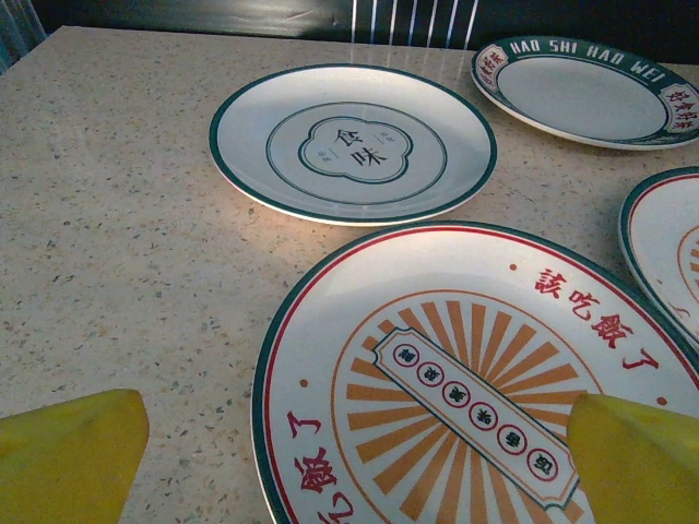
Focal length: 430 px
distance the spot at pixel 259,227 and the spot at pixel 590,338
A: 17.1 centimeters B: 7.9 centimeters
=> A: 17.1 centimeters
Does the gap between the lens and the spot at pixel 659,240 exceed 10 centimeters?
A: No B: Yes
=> B: Yes
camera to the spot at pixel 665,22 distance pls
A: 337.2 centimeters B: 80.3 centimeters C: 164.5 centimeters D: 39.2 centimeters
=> D: 39.2 centimeters
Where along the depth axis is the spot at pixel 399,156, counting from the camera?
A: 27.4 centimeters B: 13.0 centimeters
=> A: 27.4 centimeters
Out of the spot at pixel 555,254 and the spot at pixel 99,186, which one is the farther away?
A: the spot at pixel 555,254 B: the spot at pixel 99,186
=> B: the spot at pixel 99,186
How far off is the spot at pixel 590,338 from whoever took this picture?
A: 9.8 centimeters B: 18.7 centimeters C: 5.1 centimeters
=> B: 18.7 centimeters
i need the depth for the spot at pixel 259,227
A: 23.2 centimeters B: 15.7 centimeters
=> A: 23.2 centimeters
